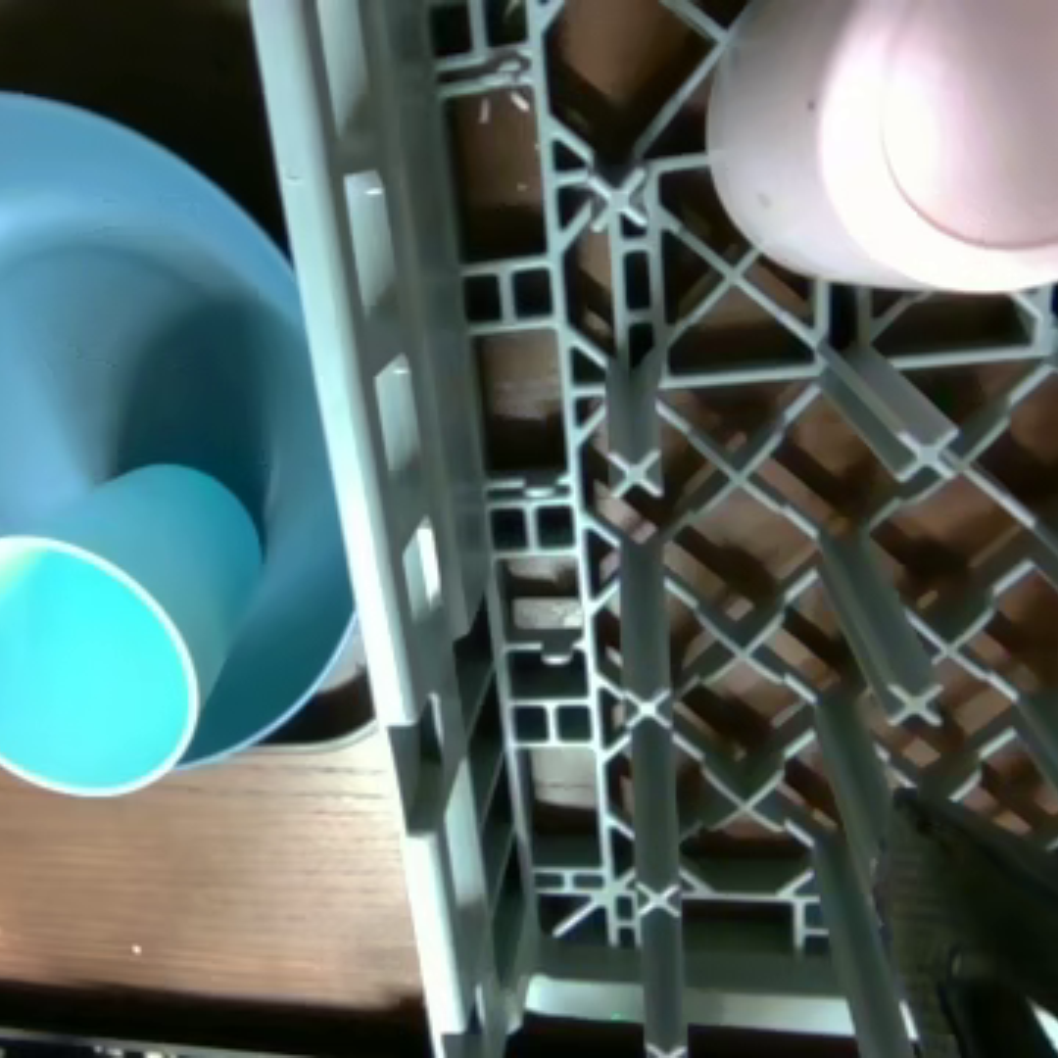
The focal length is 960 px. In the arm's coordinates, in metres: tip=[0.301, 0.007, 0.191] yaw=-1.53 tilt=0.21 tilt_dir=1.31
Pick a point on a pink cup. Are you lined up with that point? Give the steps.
Pink cup: pixel (974, 119)
Spot straight below the gripper: (531, 404)
Gap right in the picture ≈ 0.068 m
Gap up in the picture ≈ 0.072 m
Picture right, in the arm's axes = (cos(yaw), sin(yaw)) = (cos(-1.53), sin(-1.53)) = (0.041, -0.999)
Picture up, in the arm's axes = (-sin(yaw), cos(yaw)) = (0.999, 0.041)
Move = gap right × picture right + gap up × picture up = 0.068 × (0.041, -0.999) + 0.072 × (0.999, 0.041) = (0.075, -0.065) m
Target = tip + move = (0.301, 0.007) + (0.075, -0.065) = (0.376, -0.058) m
Distance to move = √(0.075² + (-0.065)²) = 0.099 m
Lined up (within 0.02 m)? 0.099 ≥ 0.02, so no
